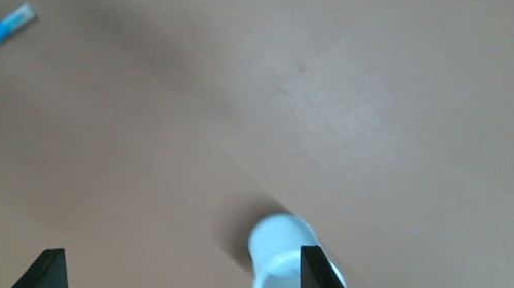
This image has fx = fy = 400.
How much do I need to move up or down, in my own frame, to center the gripper on the blue marker @ (0, 31)? Answer in a sentence.
For the arm to point straight at the blue marker @ (0, 31), its up/down shift in the gripper's own frame is 11.4 cm up.
Would the hand remain short of the blue marker @ (0, 31) following a 20 cm forward move along its axis? Yes or no?
yes
Tell me whether the blue marker @ (0, 31) is left or right of the end effector. Answer in a sentence.
In the photo, the blue marker @ (0, 31) is found to the left of the gripper.
